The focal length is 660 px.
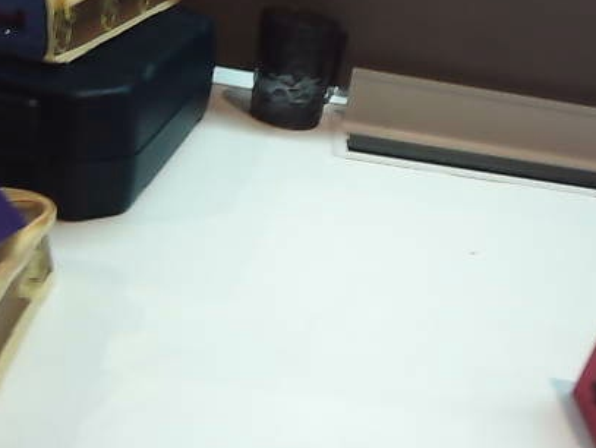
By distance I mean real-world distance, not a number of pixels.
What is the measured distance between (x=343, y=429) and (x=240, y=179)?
27.4 centimetres

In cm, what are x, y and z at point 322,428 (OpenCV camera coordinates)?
(1.2, 9.8, 31.4)

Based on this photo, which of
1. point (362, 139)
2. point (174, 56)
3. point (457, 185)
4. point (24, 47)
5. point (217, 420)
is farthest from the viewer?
point (362, 139)

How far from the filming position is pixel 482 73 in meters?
0.723

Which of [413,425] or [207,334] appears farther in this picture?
[207,334]

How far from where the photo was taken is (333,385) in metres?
0.341

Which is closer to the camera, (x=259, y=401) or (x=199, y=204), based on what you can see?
(x=259, y=401)

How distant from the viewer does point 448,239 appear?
50.9cm

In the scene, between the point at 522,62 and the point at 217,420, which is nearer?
the point at 217,420

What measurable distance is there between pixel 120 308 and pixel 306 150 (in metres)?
0.299

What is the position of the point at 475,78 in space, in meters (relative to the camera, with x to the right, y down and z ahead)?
(0.193, -0.158, 0.727)

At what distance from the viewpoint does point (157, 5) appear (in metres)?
0.589

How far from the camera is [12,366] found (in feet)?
1.051

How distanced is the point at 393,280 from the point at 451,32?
14.38 inches

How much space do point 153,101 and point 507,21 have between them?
411 millimetres

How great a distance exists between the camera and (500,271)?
476 mm

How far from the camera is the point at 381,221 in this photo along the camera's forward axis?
20.33 inches

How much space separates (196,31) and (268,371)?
33.9cm

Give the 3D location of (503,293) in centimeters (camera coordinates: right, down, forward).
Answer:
(14.0, 4.8, 44.9)

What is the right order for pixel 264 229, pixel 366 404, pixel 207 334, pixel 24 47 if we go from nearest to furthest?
1. pixel 366 404
2. pixel 207 334
3. pixel 24 47
4. pixel 264 229

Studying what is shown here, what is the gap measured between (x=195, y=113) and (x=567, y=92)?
409 millimetres

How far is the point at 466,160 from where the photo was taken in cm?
66.4

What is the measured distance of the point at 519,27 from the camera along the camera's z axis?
69.7cm
